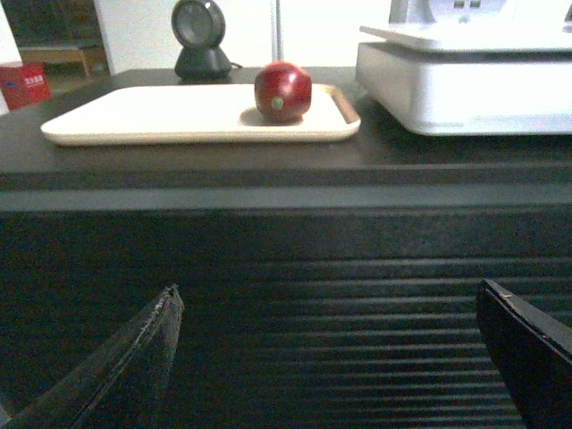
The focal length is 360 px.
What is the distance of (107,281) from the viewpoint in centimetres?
32.3

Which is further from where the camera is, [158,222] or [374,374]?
[374,374]

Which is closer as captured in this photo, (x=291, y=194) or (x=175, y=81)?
(x=291, y=194)

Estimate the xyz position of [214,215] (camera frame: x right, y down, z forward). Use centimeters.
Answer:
(-6.5, -0.5, 29.3)

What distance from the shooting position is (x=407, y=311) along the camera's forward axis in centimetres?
34.7

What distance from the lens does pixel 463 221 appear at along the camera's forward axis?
30.1cm

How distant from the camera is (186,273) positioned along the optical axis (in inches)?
12.49

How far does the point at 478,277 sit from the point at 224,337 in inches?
9.66

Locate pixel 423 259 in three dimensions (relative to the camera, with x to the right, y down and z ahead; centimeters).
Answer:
(11.3, 3.3, 31.8)

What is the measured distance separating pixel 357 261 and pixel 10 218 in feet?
0.95

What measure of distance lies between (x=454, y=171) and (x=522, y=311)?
0.22 meters

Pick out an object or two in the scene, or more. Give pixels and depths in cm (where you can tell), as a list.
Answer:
- scale (465, 85): 27.7 cm
- round black scanner (201, 40): 63.8 cm
- tray (162, 117)
- mango (283, 92): 35.1 cm

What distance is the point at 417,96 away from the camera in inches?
11.32

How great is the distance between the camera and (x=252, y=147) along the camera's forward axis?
12.97 inches

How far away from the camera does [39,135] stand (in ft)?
1.23

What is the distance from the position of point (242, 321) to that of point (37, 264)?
0.614 ft

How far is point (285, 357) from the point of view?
1.223ft

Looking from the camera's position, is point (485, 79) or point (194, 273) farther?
point (194, 273)
